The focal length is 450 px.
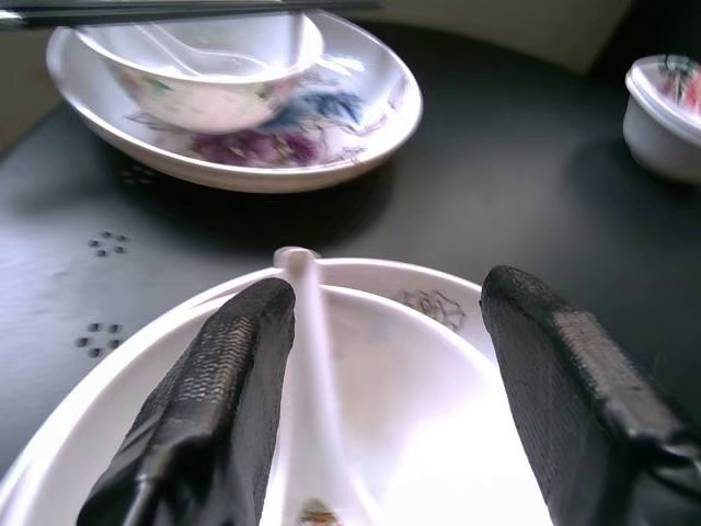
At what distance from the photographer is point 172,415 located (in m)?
0.058

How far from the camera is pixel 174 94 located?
219mm

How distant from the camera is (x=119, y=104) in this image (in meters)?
0.242

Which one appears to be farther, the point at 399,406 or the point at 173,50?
the point at 173,50

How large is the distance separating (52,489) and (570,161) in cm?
36.2

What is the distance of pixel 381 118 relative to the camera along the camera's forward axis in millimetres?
273

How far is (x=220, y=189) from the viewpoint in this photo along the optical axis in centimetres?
24.0

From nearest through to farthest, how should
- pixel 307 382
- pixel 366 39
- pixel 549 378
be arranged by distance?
1. pixel 549 378
2. pixel 307 382
3. pixel 366 39

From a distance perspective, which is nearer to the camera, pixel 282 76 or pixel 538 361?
pixel 538 361

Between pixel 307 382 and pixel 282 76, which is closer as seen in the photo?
pixel 307 382

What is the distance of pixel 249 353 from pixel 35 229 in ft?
0.618

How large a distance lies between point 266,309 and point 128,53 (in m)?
0.224

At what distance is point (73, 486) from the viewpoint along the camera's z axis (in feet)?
0.359

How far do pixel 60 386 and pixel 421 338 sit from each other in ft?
0.435

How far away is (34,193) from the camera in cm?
21.5

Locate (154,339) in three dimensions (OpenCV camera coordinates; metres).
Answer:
(-0.060, 0.025, 0.136)

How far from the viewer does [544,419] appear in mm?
72

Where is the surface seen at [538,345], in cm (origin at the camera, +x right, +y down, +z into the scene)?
(3.1, 1.4, 7.3)

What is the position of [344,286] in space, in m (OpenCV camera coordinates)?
(-0.003, 0.012, 0.185)

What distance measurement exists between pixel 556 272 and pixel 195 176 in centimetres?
20.6

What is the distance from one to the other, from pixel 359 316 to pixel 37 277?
14.0cm

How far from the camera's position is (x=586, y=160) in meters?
0.350

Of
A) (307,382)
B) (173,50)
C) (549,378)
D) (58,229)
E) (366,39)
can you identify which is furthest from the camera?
(366,39)
